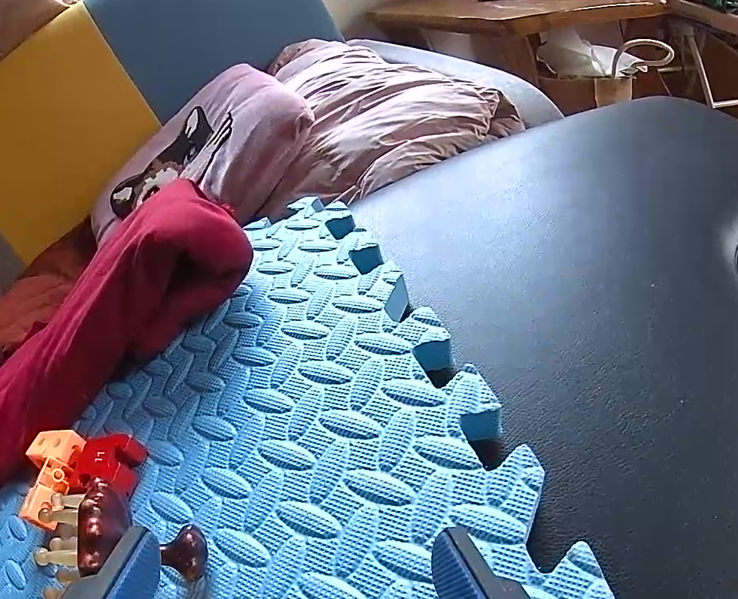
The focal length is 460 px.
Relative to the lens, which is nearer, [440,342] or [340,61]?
[440,342]

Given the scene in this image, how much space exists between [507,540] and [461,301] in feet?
0.439

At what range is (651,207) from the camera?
27.4 centimetres

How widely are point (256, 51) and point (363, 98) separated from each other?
40.2 centimetres

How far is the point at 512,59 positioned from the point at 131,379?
782 mm

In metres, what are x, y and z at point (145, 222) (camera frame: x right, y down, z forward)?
(-0.127, -0.050, 0.246)

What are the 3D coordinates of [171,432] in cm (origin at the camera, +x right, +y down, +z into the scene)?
(-10.6, 6.9, 22.4)

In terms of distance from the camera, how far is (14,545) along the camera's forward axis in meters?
0.192

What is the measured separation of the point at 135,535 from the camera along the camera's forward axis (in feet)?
0.295

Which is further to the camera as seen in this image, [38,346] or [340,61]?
[340,61]

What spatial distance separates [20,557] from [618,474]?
320mm

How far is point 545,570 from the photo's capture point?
13.4 centimetres

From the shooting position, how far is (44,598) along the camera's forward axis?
0.152m

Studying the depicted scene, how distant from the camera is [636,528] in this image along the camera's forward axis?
13.4 centimetres

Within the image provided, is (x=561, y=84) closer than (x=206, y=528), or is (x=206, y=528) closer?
(x=206, y=528)

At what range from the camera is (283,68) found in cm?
68.3

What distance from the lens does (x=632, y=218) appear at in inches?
10.57

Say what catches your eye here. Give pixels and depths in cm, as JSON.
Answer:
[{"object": "black padded table", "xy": [644, 371], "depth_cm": 18.6}]
